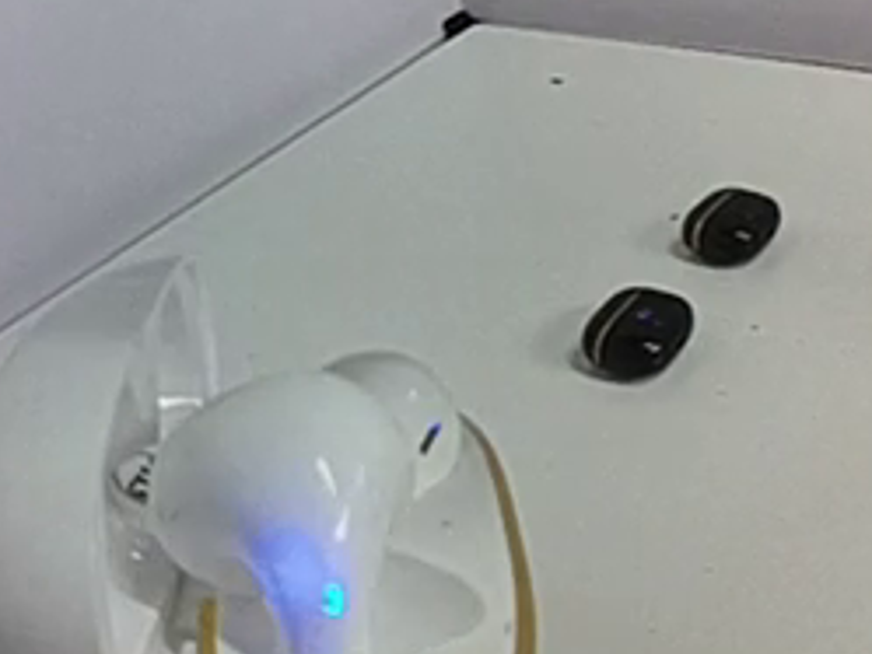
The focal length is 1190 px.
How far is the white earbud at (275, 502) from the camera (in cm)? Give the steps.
True size ≈ 1.5 cm
Endpoints: (160, 460), (387, 543)
Size in the image = √((387 − 160)² + (543 − 460)²) = 242 px
Distance from the camera = focal length × true size / size in the image = 1190 × 1.5 / 242 = 7.4 cm
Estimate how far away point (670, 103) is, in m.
0.792
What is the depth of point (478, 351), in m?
0.582
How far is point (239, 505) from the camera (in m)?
0.068
